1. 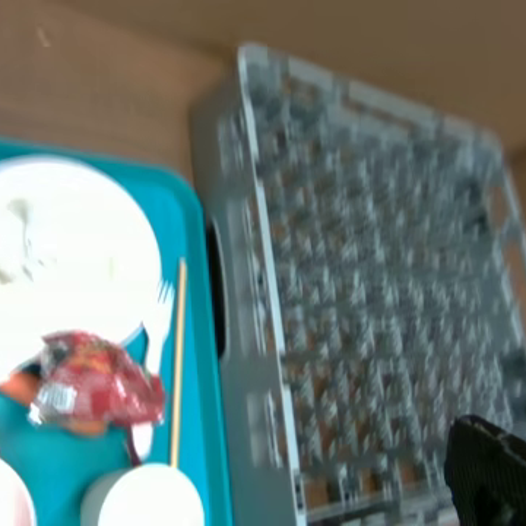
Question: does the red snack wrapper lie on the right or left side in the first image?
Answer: left

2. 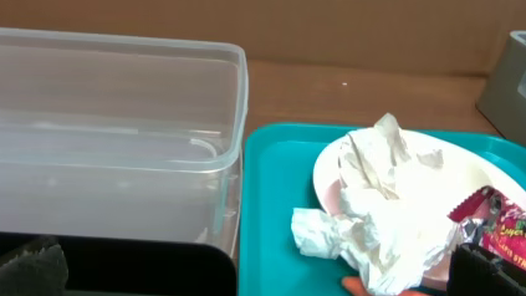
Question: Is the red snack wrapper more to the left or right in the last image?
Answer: right

